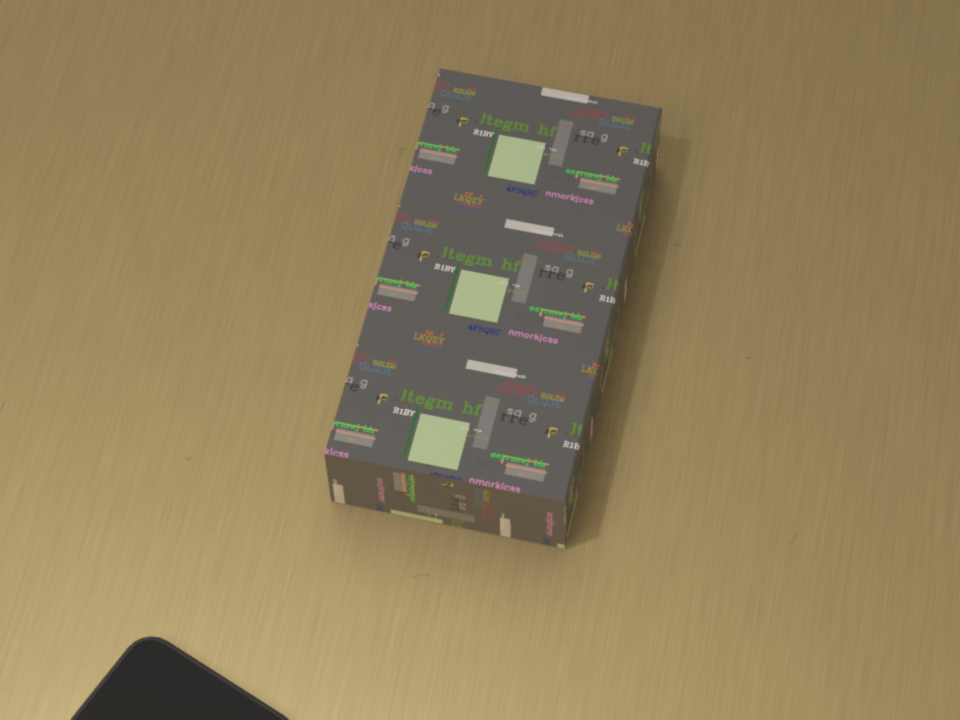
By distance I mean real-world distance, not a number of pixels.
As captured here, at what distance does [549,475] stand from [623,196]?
0.402ft

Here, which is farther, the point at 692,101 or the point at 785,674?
the point at 692,101

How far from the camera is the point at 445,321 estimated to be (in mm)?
942

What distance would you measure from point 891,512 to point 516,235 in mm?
173

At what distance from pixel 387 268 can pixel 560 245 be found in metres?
0.065

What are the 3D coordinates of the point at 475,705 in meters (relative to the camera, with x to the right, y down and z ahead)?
(-0.002, 0.122, 0.907)

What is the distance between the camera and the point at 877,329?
3.222ft

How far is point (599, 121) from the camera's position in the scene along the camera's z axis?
98.6 cm

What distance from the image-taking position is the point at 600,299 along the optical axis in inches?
37.22

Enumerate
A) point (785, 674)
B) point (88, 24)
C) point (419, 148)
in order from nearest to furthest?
point (785, 674) < point (419, 148) < point (88, 24)

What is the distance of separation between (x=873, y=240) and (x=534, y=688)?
0.759ft

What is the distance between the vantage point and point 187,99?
104.2cm

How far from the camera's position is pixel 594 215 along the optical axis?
96.4 cm

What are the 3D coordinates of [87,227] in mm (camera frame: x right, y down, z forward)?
(-155, -52, 1012)

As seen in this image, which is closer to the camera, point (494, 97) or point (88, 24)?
point (494, 97)

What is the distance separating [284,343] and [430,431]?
9.2 centimetres

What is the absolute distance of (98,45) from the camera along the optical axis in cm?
105.7

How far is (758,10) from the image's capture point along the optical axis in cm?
106.1

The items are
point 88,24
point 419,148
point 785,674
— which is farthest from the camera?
point 88,24

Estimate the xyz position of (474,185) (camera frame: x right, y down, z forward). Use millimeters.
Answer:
(-2, -66, 972)

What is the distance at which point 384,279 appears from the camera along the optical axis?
0.951 meters

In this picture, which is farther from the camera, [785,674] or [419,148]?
[419,148]
